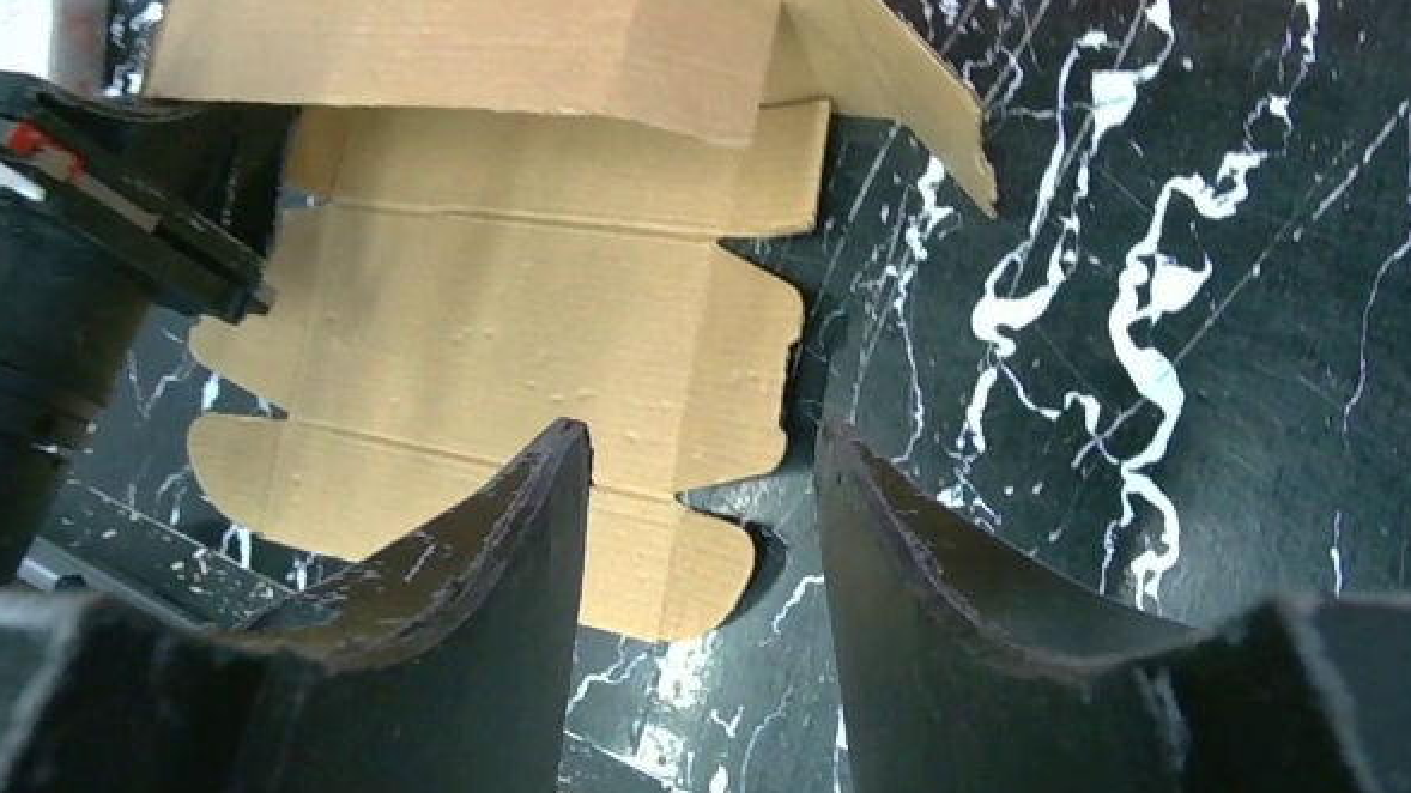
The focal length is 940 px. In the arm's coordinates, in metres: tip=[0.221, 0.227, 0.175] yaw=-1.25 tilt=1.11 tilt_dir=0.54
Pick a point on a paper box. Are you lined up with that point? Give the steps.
Paper box: pixel (540, 135)
Going straight down, the gripper lands at: (920, 482)
Error right in the picture ≈ -0.138 m
Error up in the picture ≈ 0.136 m
Picture right, in the arm's axes = (cos(yaw), sin(yaw)) = (cos(-1.25), sin(-1.25)) = (0.315, -0.949)
Picture up, in the arm's axes = (-sin(yaw), cos(yaw)) = (0.949, 0.315)
Move = error right · picture right + error up · picture up = -0.138 · (0.315, -0.949) + 0.136 · (0.949, 0.315) = (0.086, 0.174) m
Target = tip + move = (0.221, 0.227) + (0.086, 0.174) = (0.307, 0.401) m
Distance to move = √(0.086² + 0.174²) = 0.194 m
Lined up (within 0.02 m)? 0.194 ≥ 0.02, so no
